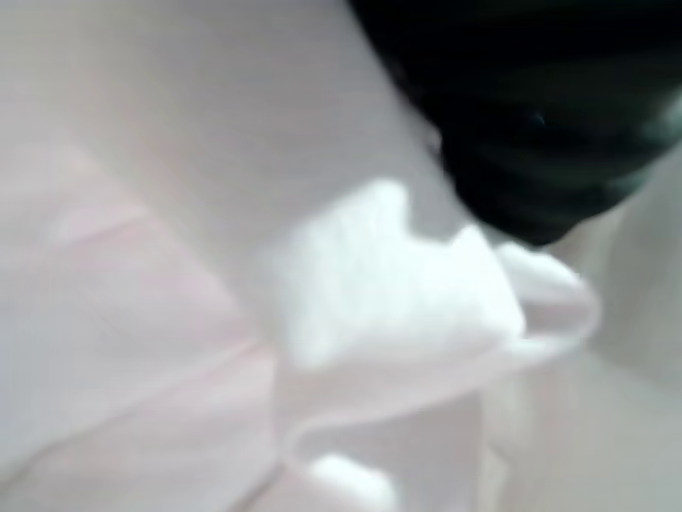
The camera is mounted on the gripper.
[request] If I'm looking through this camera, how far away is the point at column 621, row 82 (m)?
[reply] Somewhere near 0.103 meters.
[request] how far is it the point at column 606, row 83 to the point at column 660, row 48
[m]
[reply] I get 0.014 meters.
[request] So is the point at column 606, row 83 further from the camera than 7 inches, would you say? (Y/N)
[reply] N
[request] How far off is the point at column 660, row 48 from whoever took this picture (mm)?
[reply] It's roughly 94 millimeters from the lens.
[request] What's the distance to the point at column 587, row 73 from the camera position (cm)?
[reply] That's 10.3 centimeters.
